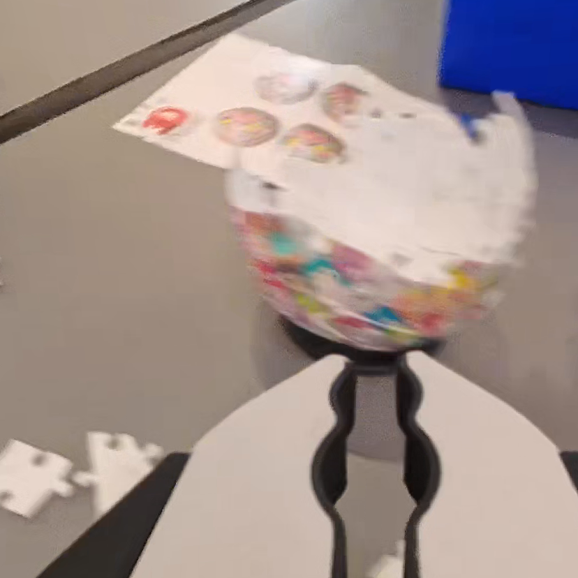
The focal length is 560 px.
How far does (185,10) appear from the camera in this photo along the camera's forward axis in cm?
52.6

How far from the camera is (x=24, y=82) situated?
44.4cm

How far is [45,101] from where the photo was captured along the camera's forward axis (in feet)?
1.412

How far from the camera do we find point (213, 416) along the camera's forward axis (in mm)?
262

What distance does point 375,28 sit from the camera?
0.527 metres
